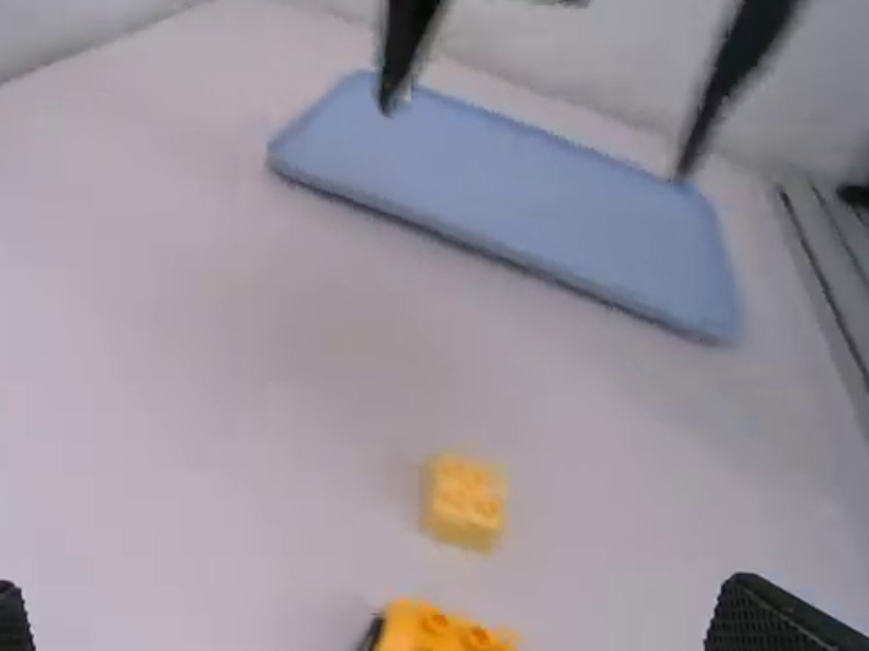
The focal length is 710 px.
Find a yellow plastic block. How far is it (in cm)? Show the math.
Position in the image: (464, 500)
Endpoints: (461, 544), (468, 459)
Apparent size = √((468 − 461)² + (544 − 459)²) = 85 px
True size ≈ 3.9 cm
Depth = focal length × true size ÷ apparent size = 710 × 3.9 ÷ 85 = 32.6 cm
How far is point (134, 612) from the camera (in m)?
0.26
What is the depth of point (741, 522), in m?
0.38
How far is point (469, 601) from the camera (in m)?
0.30
